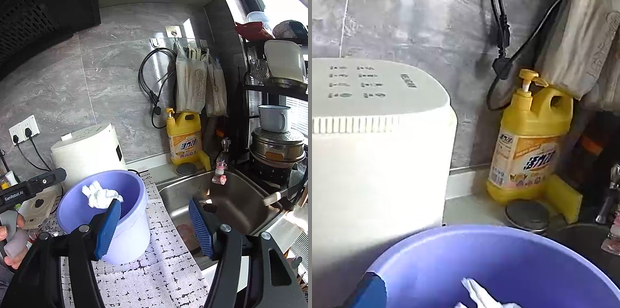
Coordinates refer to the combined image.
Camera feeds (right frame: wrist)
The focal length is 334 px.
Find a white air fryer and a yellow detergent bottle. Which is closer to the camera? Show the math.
White air fryer: at (336, 162), depth ~ 19.4 cm
Yellow detergent bottle: at (531, 147), depth ~ 57.1 cm
Compare the depths: 19.4 < 57.1
Closer: white air fryer
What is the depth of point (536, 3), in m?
0.51
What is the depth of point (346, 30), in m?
0.35
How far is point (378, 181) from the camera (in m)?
0.22
